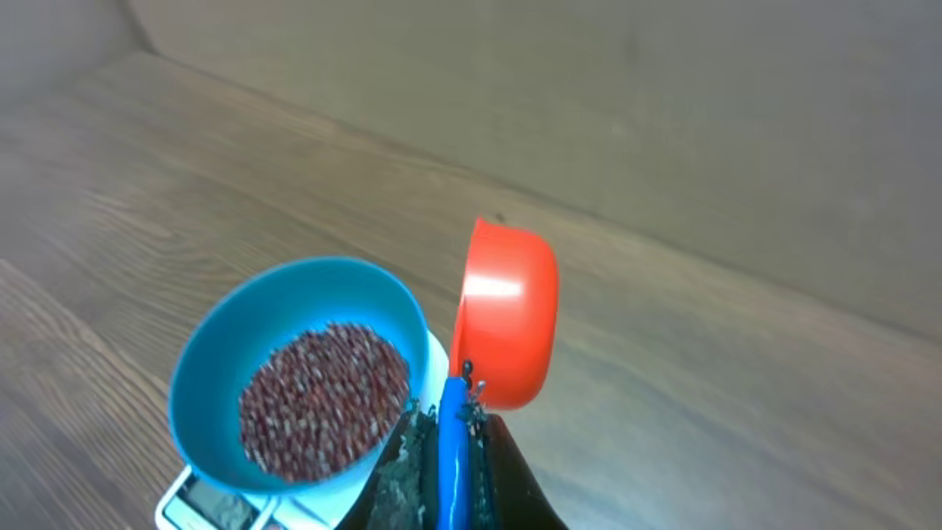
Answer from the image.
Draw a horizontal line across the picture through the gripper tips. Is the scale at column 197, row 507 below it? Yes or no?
yes
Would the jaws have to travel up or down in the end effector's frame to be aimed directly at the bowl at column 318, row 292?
down
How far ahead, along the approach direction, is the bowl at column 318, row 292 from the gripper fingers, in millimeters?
approx. 262 mm
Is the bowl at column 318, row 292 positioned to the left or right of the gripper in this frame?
left
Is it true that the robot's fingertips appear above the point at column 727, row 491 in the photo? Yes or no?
yes
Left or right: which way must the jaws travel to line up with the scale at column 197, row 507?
left
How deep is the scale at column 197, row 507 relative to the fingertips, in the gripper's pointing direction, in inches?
approx. 6.3 in
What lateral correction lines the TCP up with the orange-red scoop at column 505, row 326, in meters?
right by 0.011 m
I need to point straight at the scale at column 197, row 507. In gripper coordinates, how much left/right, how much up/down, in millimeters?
left by 192 mm, then down by 226 mm
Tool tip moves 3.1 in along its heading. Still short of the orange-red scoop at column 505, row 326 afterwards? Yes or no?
no
